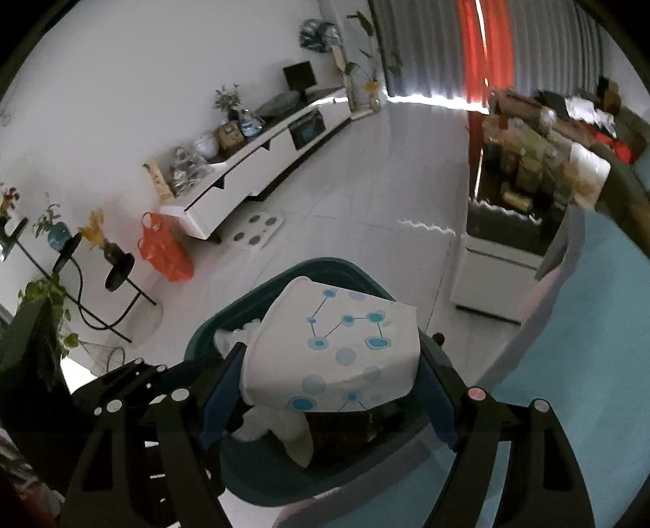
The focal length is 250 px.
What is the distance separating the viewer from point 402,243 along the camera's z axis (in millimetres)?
1180

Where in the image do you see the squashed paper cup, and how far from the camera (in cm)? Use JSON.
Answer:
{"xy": [337, 353], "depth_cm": 10.4}

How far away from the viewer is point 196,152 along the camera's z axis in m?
1.29

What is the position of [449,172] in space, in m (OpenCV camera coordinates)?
(0.849, -0.767, 1.471)

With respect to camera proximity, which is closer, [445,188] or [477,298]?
[477,298]

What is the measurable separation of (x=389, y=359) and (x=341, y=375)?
0.85 inches

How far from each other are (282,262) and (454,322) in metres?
0.86

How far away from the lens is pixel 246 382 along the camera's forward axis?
97mm

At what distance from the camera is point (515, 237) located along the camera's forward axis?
558mm

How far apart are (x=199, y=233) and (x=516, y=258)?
1502 mm

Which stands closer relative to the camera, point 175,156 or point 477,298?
point 477,298

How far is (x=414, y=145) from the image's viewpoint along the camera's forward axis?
1.79 m

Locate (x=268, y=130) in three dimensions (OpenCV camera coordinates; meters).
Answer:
(-0.414, -1.074, 1.492)

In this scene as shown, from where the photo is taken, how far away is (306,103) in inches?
70.46

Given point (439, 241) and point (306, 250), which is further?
point (306, 250)

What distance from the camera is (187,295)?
1.25 metres

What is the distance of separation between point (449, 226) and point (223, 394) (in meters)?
1.33

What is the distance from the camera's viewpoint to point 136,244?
3.991ft
